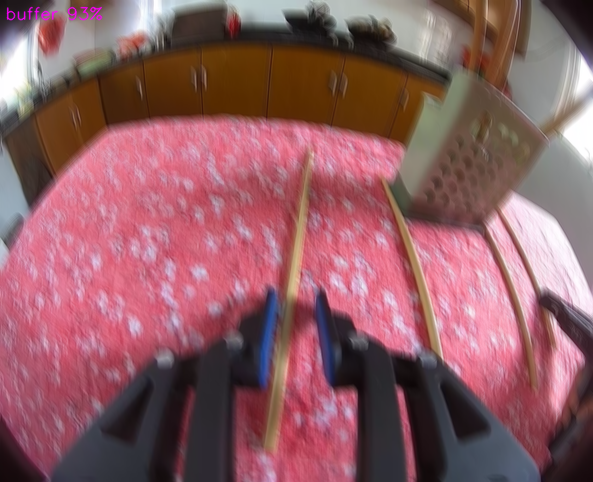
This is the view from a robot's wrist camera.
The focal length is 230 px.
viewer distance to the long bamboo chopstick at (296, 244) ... 15.6 centimeters
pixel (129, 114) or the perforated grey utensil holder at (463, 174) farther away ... pixel (129, 114)
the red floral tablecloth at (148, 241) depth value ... 14.4 centimeters
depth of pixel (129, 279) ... 12.2 centimeters
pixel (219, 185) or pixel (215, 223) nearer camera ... pixel (215, 223)
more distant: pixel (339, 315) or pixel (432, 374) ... pixel (339, 315)
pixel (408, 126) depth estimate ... 118.8 centimeters
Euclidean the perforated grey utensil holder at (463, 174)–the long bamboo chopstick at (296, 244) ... 15.6 centimeters
